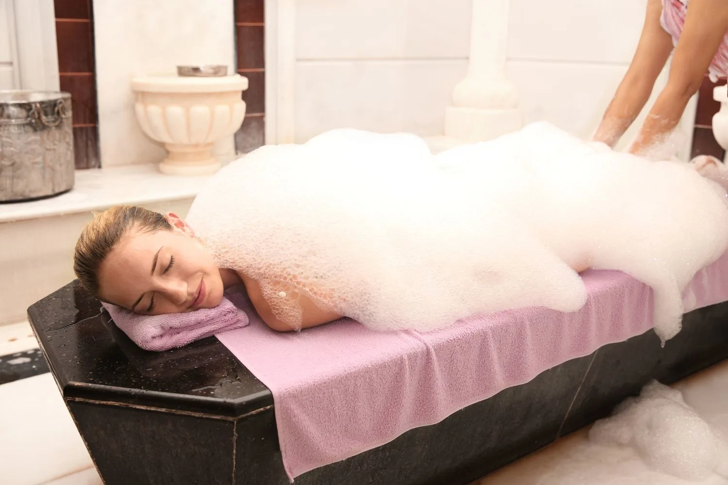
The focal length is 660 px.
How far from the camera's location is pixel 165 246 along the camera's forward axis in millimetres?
1232

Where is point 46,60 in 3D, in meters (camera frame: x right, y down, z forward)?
(-1.31, -0.75, 2.73)

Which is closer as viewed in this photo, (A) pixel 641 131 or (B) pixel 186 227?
(B) pixel 186 227

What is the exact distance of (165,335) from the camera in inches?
48.2

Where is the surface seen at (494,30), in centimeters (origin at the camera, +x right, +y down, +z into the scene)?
(75, -121, 379)

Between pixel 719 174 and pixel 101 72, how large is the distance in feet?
8.07

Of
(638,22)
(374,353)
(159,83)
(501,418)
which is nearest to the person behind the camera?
(374,353)

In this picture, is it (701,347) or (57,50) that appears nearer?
(701,347)

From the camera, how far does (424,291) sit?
133 centimetres

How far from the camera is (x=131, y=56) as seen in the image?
9.77 ft

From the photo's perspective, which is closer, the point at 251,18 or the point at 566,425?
the point at 566,425

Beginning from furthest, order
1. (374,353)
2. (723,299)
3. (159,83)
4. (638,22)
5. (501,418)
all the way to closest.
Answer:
(638,22) > (159,83) > (723,299) > (501,418) > (374,353)

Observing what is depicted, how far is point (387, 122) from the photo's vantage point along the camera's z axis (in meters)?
3.89

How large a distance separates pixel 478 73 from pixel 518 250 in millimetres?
2617

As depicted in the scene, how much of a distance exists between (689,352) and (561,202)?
672 millimetres

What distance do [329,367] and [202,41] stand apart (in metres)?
2.44

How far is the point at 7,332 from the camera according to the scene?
2.21m

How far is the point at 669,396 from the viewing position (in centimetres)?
179

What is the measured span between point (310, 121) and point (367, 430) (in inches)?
104

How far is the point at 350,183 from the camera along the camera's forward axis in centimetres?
145

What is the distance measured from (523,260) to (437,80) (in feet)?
9.09

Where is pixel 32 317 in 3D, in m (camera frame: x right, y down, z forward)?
(-0.68, 0.15, 1.36)

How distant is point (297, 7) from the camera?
3377 mm
